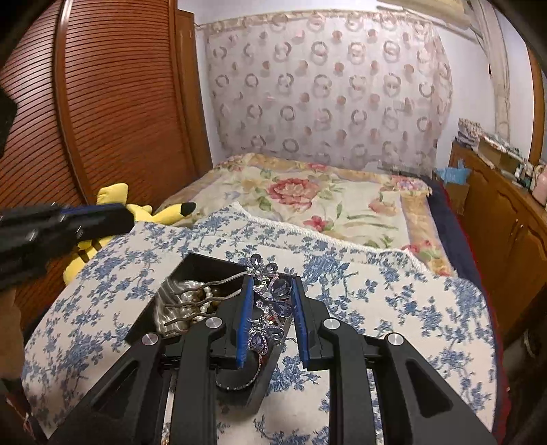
Given the wooden slatted wardrobe at column 113, row 113 and the black jewelry box at column 178, row 270, the farther one from the lens is the wooden slatted wardrobe.
Seen from the camera, the point at column 284, row 205 lies at a depth of 0.930 m.
Relative to the camera, the purple jeweled hair comb at column 274, row 301 sits at a depth of 0.121 m.
